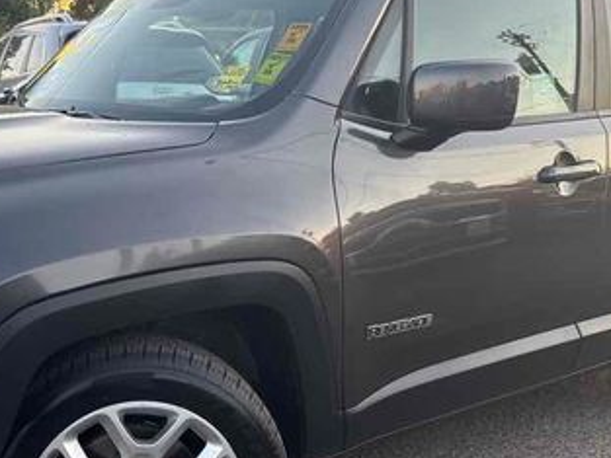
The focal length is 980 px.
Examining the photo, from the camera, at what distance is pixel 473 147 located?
9.76 feet

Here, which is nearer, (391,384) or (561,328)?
(391,384)

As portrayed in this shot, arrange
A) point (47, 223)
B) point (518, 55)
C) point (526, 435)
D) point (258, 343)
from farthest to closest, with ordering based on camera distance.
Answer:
point (526, 435) → point (518, 55) → point (258, 343) → point (47, 223)

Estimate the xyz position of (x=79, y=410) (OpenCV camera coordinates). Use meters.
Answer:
(-0.53, 0.42, 2.24)

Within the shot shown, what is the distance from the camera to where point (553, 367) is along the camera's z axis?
3.38 metres

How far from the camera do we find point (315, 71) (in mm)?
2732

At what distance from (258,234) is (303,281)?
184 millimetres

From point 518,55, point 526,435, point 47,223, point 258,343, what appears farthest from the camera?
point 526,435

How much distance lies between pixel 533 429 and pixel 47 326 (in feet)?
8.10

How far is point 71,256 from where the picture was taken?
2.14m

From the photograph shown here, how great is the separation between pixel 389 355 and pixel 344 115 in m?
0.69

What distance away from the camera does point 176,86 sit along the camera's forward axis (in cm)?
303

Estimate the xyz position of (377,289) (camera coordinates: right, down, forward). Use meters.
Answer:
(0.20, 0.17, 2.70)

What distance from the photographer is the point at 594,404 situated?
431 cm

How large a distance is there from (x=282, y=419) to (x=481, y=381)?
2.46 feet

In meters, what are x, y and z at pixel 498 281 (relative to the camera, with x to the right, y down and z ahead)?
(0.59, 0.16, 3.05)

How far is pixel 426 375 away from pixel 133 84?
1.31 m

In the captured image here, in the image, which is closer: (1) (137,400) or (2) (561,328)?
(1) (137,400)

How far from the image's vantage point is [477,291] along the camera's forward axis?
2993 millimetres

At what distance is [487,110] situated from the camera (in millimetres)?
2700

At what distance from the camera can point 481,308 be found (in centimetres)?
302

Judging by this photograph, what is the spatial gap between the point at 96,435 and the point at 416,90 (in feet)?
4.03
